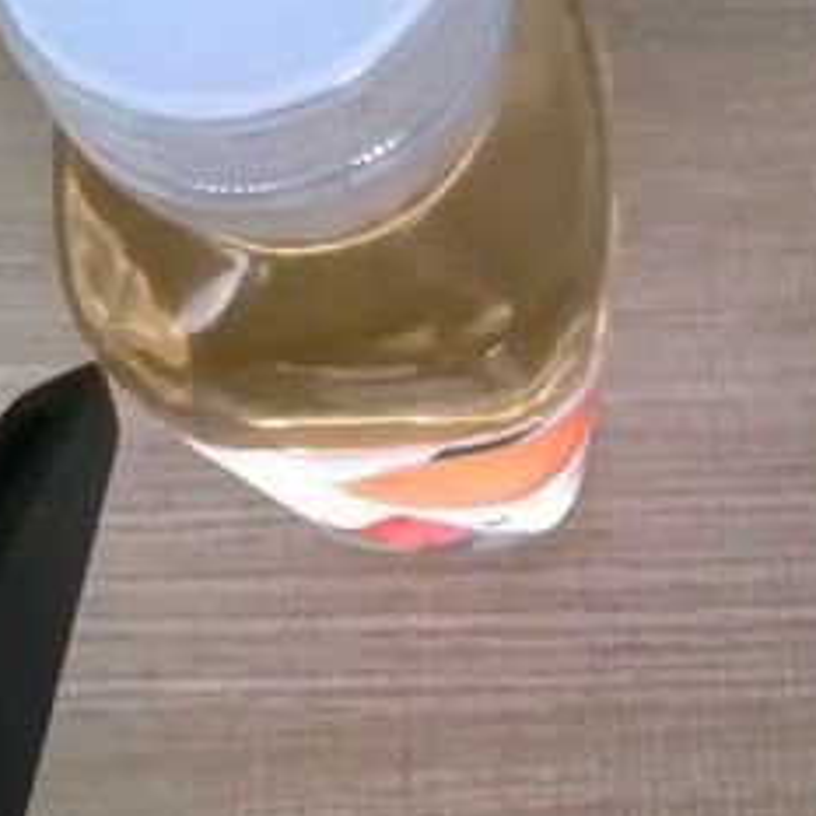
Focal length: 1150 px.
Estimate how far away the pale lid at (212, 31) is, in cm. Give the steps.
Actual size ~ 4.1 cm
Edges: (5, 31), (506, 31)
Size in the image = 506 - 5 = 501 px
Distance from the camera = focal length * actual size / size in the image = 1150 * 4.1 / 501 = 9.4 cm
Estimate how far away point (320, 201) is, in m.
0.102
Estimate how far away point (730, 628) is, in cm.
23.7
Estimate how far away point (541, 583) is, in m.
0.242
